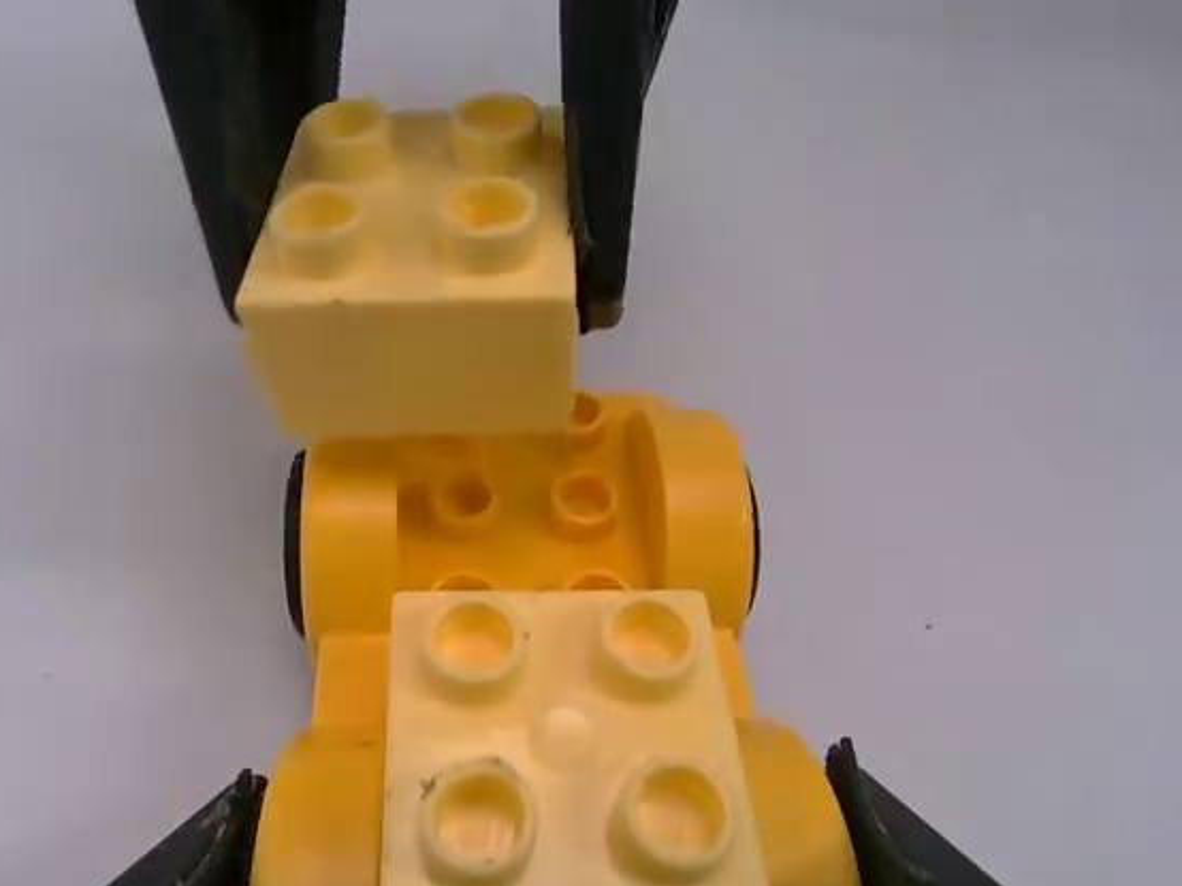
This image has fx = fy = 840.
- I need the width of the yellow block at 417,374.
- 3.2 cm
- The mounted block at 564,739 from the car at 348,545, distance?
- 3.7 cm
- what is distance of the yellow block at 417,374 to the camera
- 8.6 cm
